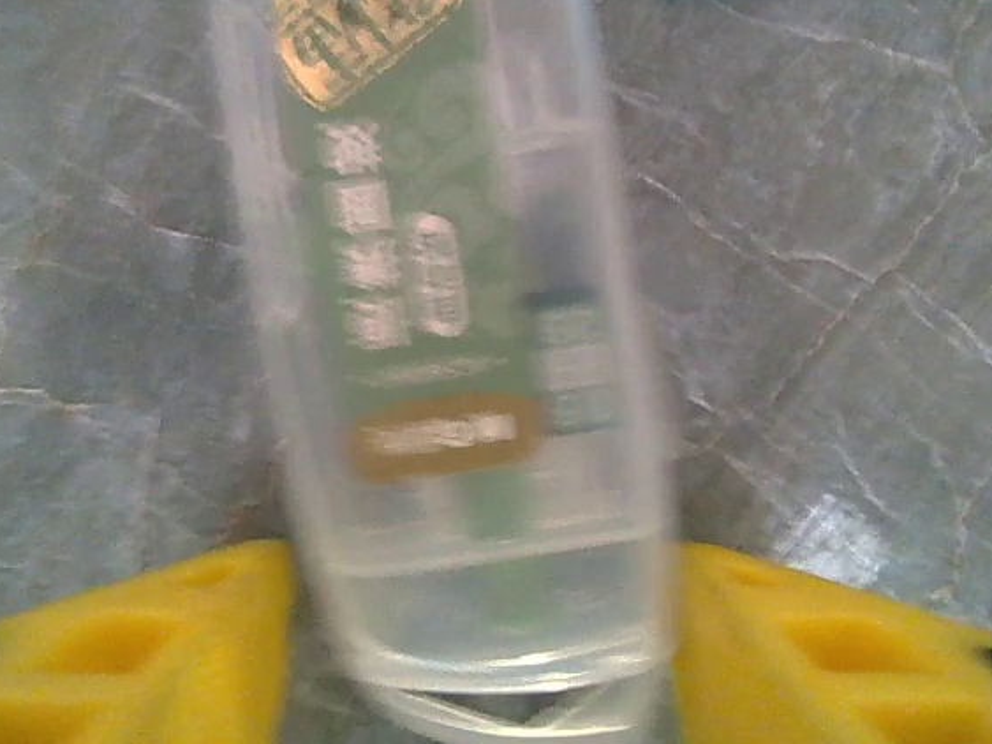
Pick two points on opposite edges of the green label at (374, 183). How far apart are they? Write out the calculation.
True size ≈ 2.6 cm
Endpoints: (308, 196), (498, 160)
Apparent size = √((498 - 308)² + (196 - 160)²) = 193 px
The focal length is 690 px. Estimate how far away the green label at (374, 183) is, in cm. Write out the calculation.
Depth = focal length · true size / apparent size = 690 · 2.6 / 193 = 9.3 cm
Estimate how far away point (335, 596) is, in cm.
9.3
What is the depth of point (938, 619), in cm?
6.9
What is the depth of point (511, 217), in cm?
9.2
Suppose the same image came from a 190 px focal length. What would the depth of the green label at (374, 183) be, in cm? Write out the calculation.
Depth = focal length · true size / apparent size = 190 · 2.6 / 193 = 2.6 cm
